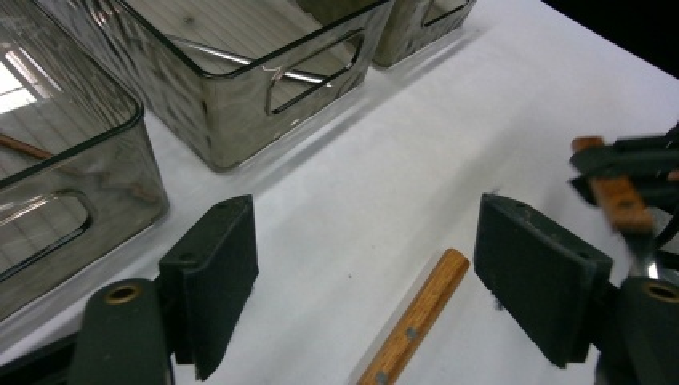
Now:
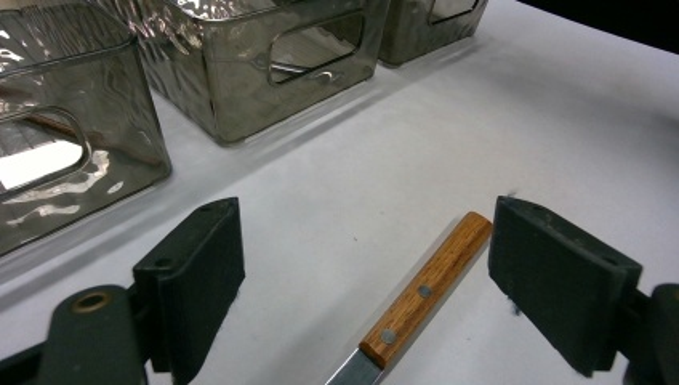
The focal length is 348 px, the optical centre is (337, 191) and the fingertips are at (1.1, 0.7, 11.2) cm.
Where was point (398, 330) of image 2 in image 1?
[390, 372]
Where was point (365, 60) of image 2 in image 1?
[359, 68]
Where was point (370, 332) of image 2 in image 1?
[366, 376]
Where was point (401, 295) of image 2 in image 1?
[390, 337]
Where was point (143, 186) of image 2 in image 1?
[143, 227]
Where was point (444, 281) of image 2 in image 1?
[427, 322]
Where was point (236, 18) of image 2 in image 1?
[241, 70]
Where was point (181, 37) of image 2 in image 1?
[180, 78]
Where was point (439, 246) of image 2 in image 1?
[423, 284]
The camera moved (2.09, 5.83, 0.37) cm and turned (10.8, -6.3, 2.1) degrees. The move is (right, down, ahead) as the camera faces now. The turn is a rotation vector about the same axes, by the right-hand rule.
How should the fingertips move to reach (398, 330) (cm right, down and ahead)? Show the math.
Same point in image 1: (390, 372)
Lens distortion: small
Without the rotation = (390, 372) rotated by (-10.8, 6.3, -2.1) degrees = (449, 469)
Disparity in y = 469 - 330 = 139 px
Pixels from centre = 469 - 191 = 278 px
Depth = (focal length · move down - pixels from centre · move ahead) / disparity = (348 · 5.83 - 278 · 0.37) / 139 = (2028.84 - 102.86) / 139 = 1925.98 / 139 = 13.9 cm
Right of the camera = (x - centre x) · depth / focal length = (398 - 337) · 13.9 / 348 = 2.4 cm
Down from the camera = (y - centre y) · depth / focal length = (330 - 191) · 13.9 / 348 = 5.6 cm
Offset = (right, down, depth) - fingertips = (2.4, 5.6, 13.9) - (1.1, 0.7, 11.2) = (1.3, 4.9, 2.7) cm
Between the fingers? no
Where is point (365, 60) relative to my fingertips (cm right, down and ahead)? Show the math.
Same point in image 1: (359, 68)
Lens distortion: small
Without the rotation = (359, 68) rotated by (-10.8, 6.3, -2.1) degrees = (393, 136)
Disparity in y = 136 - 60 = 76 px
Pixels from centre = 136 - 191 = -55 px
Depth = (focal length · move down - pixels from centre · move ahead) / disparity = (348 · 5.83 - (-55) · 0.37) / 76 = (2028.84 - (-20.35)) / 76 = 2049.19 / 76 = 27.0 cm
Right of the camera = (x - centre x) · depth / focal length = (365 - 337) · 27.0 / 348 = 2.2 cm
Down from the camera = (y - centre y) · depth / focal length = (60 - 191) · 27.0 / 348 = -10.2 cm
Offset = (right, down, depth) - fingertips = (2.2, -10.2, 27.0) - (1.1, 0.7, 11.2) = (1.1, -10.9, 15.8) cm
Between the fingers? no
